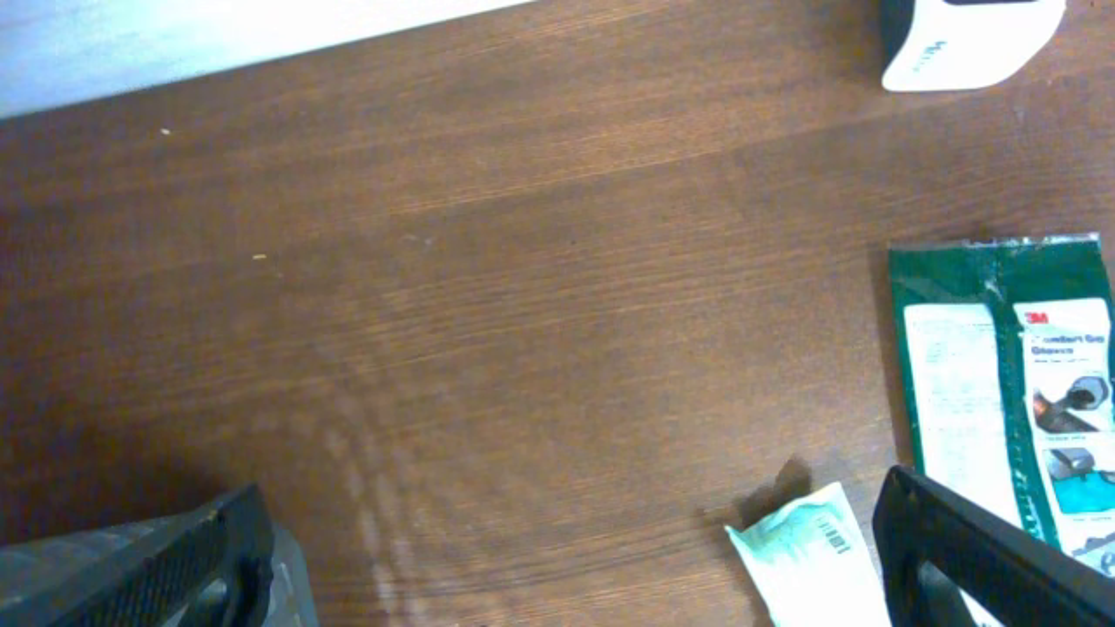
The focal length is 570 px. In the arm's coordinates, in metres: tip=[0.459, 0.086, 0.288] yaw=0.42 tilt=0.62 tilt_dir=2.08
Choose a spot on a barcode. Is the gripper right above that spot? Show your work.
Barcode: pixel (830, 532)
Going straight down, the gripper lands at: (584, 432)
Error right in the image ≈ 0.151 m
Error up in the image ≈ -0.057 m
Image right, in the arm's axes = (cos(yaw), sin(yaw)) = (cos(0.42), sin(0.42)) = (0.913, 0.408)
Image up, in the arm's axes = (-sin(yaw), cos(yaw)) = (-0.408, 0.913)
Move = error right · image right + error up · image up = 0.151 · (0.913, 0.408) + (-0.057) · (-0.408, 0.913) = (0.161, 0.010) m
Goal = tip + move = (0.459, 0.086) + (0.161, 0.010) = (0.620, 0.096) m
Distance to move = √(0.161² + 0.010²) = 0.161 m
Lined up (within 0.02 m)? 0.161 ≥ 0.02, so no
